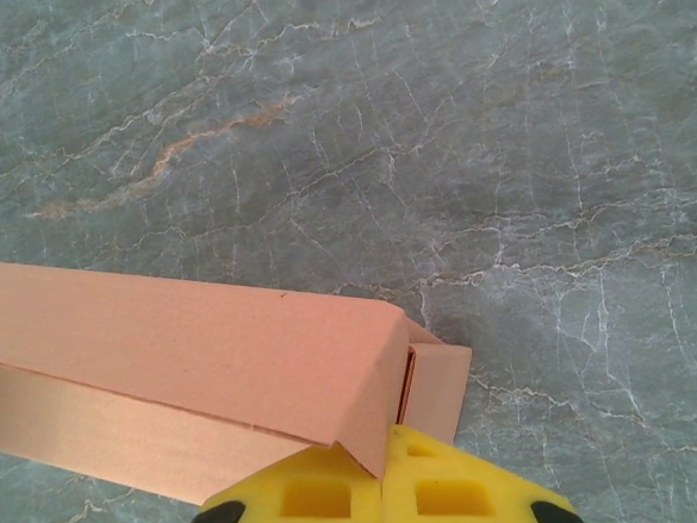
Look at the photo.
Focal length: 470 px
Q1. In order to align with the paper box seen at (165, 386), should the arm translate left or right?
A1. Left

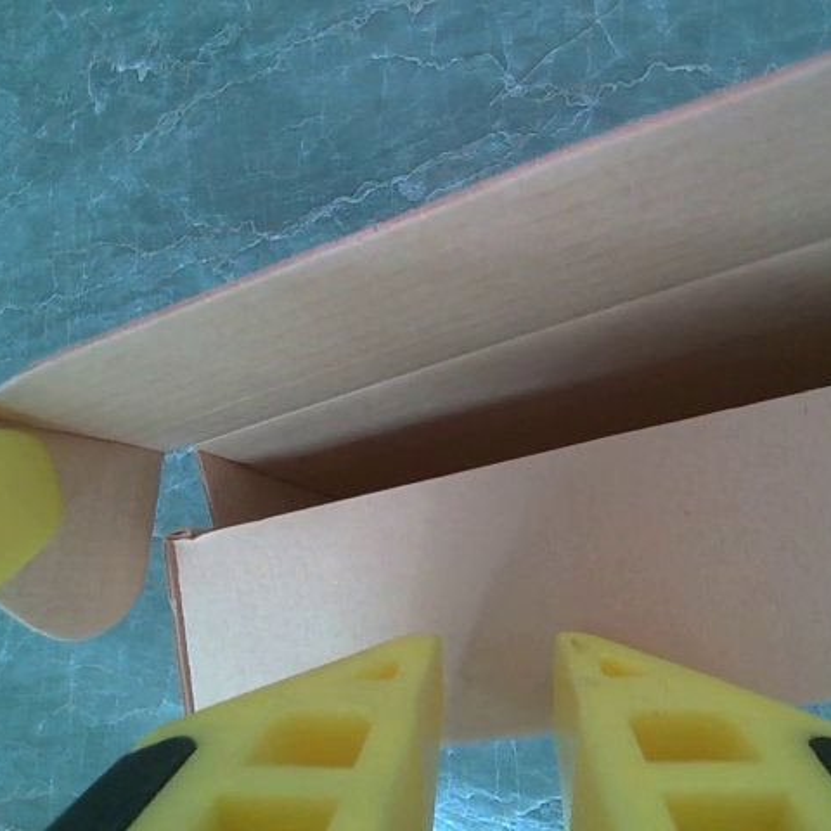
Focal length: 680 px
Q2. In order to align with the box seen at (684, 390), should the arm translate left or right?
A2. Right

